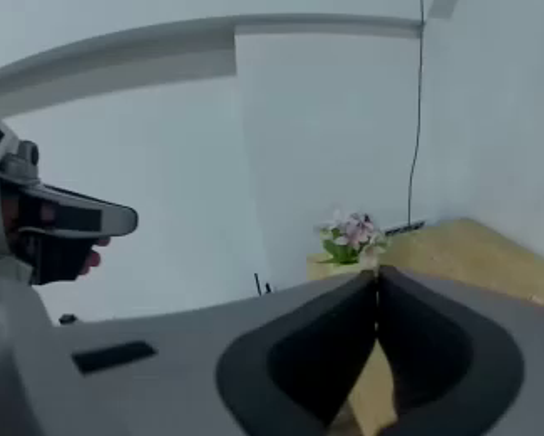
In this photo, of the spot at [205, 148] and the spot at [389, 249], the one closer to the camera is the spot at [389, 249].
